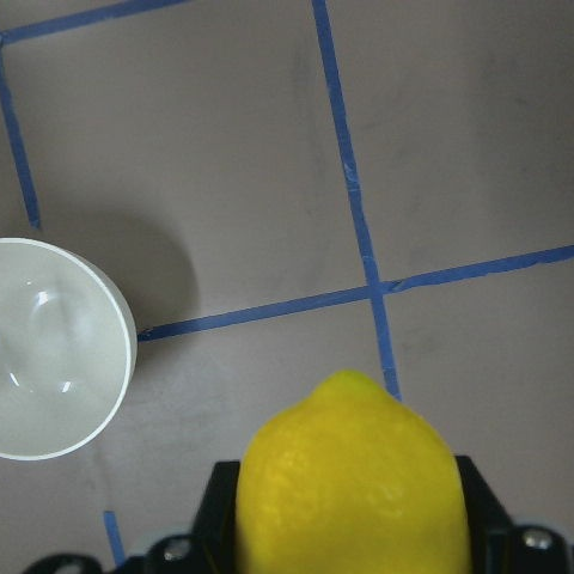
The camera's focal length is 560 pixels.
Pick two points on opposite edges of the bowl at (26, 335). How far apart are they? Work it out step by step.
True size ≈ 14.9 cm
Edges: (25, 239), (25, 459)
Size in the image = 459 - 239 = 220 px
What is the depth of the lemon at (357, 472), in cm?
14.5
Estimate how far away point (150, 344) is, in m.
0.436
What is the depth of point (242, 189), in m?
0.417
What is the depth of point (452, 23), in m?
0.396
